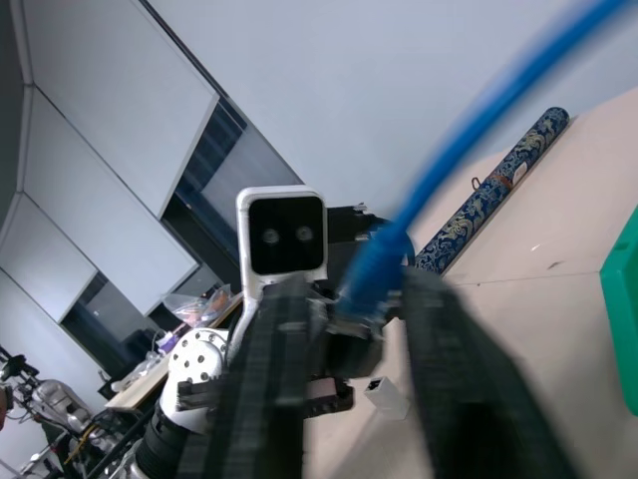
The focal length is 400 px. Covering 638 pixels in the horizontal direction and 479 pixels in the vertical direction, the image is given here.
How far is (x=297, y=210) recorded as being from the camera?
0.676 ft

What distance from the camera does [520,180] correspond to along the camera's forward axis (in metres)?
0.57

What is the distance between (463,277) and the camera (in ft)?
1.50

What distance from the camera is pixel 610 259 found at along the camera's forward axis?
19.0 centimetres

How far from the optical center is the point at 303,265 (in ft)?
0.70

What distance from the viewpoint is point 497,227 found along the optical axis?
0.50m

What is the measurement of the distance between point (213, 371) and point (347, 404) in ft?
0.33

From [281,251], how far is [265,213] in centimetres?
2.3

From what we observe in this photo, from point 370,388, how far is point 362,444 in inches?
2.11

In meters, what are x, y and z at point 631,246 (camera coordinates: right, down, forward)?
(0.154, 0.004, 0.188)

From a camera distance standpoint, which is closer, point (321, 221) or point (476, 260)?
point (321, 221)

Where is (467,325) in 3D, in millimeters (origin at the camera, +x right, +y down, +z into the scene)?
(29, 17, 75)

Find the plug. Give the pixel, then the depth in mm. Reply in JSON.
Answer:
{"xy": [375, 270], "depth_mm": 93}

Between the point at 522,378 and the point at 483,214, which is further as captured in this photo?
the point at 483,214

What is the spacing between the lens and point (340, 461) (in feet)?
1.07

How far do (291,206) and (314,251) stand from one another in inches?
1.12

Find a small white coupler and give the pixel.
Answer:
[386, 396]

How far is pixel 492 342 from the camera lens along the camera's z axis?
73mm

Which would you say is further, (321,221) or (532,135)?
(532,135)
